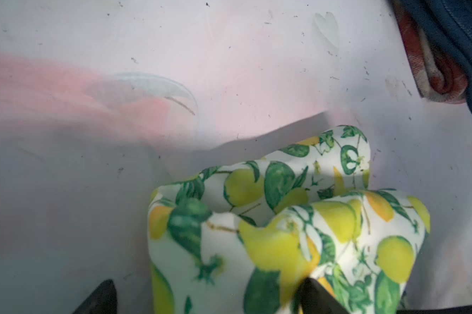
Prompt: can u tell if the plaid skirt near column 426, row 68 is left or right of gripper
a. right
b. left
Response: a. right

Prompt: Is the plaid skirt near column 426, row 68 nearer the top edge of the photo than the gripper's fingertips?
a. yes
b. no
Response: a. yes

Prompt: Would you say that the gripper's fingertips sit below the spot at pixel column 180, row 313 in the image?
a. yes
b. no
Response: b. no

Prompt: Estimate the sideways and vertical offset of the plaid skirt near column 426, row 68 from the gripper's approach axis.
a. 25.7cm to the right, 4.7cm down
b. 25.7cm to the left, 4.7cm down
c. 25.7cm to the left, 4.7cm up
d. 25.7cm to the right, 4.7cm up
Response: d. 25.7cm to the right, 4.7cm up

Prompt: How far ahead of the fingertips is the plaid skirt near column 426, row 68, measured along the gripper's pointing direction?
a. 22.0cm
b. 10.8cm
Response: a. 22.0cm

